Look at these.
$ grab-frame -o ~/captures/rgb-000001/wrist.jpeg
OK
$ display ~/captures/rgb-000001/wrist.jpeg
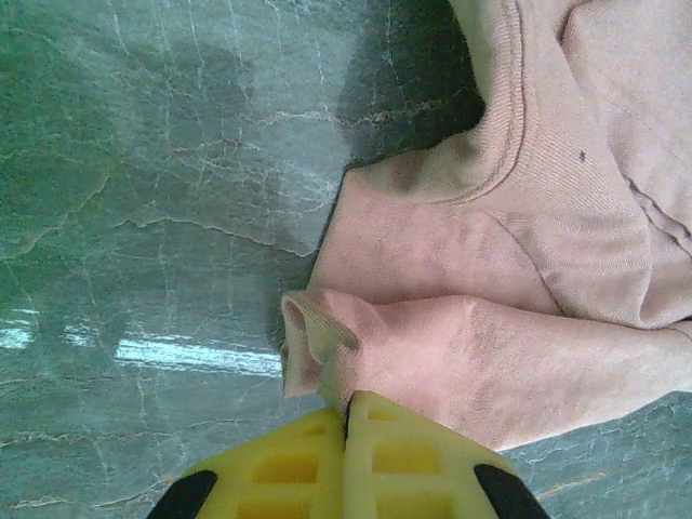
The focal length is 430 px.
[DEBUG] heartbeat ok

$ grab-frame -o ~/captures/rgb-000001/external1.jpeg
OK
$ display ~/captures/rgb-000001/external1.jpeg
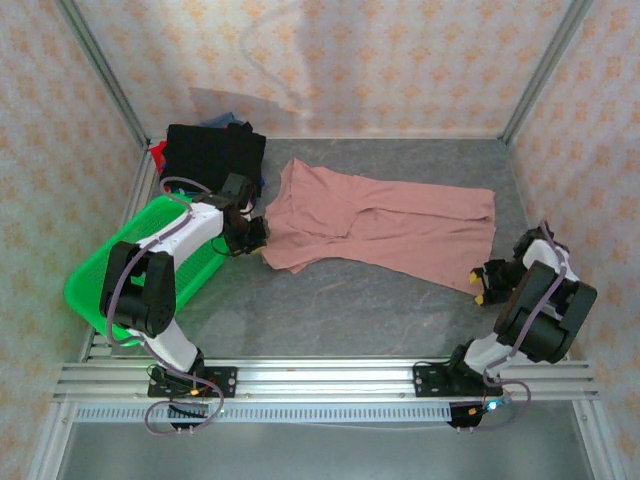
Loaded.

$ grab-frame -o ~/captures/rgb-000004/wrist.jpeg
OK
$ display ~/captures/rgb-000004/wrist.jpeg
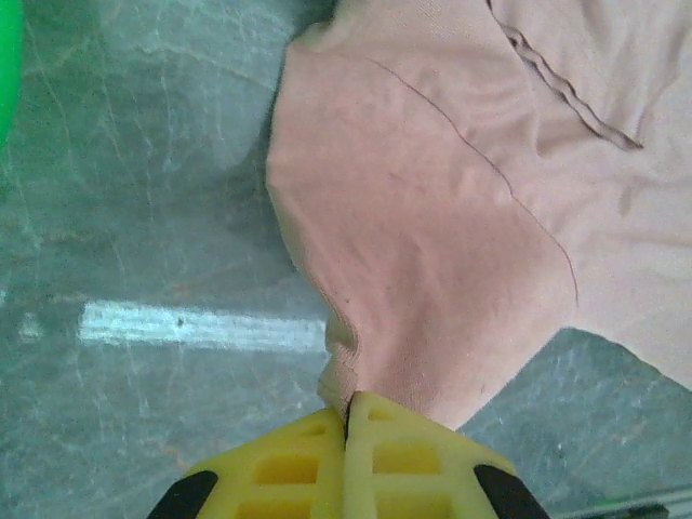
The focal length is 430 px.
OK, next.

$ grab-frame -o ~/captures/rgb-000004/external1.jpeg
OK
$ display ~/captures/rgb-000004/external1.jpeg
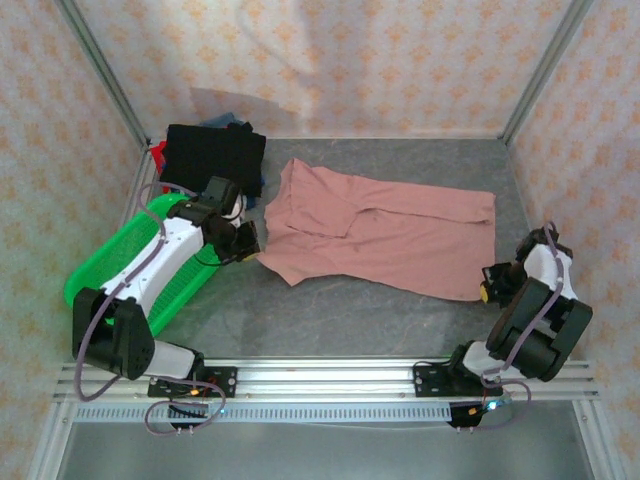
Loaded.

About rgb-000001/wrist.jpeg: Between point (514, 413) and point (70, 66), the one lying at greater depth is point (514, 413).
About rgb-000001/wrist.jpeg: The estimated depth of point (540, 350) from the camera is 162 millimeters.
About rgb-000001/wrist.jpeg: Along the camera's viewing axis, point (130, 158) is 115 millimeters out.
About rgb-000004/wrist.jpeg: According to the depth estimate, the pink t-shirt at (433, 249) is 236 millimeters from the camera.
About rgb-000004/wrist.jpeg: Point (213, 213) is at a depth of 187 millimeters.
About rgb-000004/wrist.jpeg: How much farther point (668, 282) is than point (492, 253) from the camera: 78 millimeters.
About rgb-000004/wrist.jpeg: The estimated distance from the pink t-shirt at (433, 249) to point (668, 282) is 226 millimeters.
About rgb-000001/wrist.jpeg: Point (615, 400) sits 177 millimeters from the camera.
